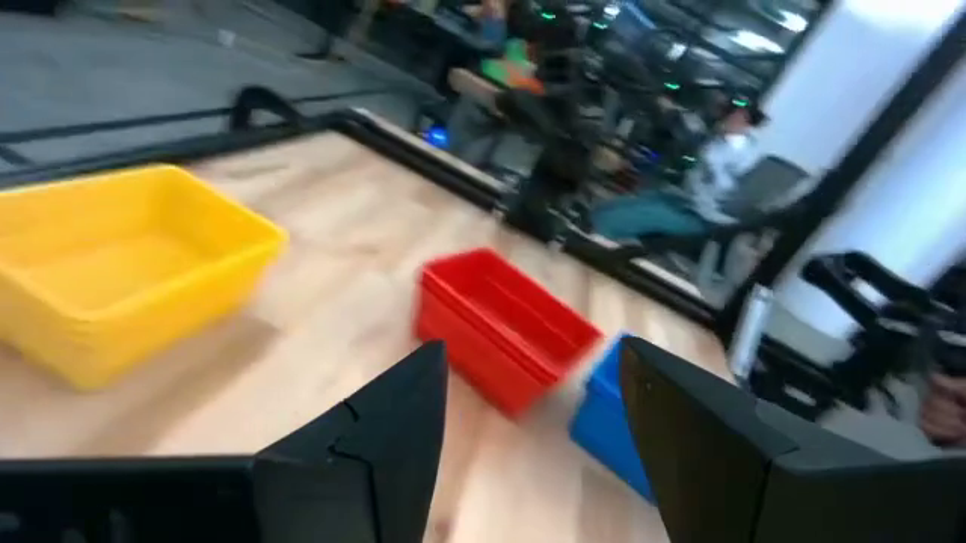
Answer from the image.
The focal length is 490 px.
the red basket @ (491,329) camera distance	15.7 inches
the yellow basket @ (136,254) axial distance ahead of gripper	10.1 inches
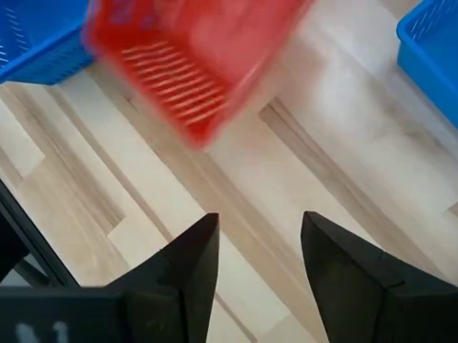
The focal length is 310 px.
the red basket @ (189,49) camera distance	10.6 inches
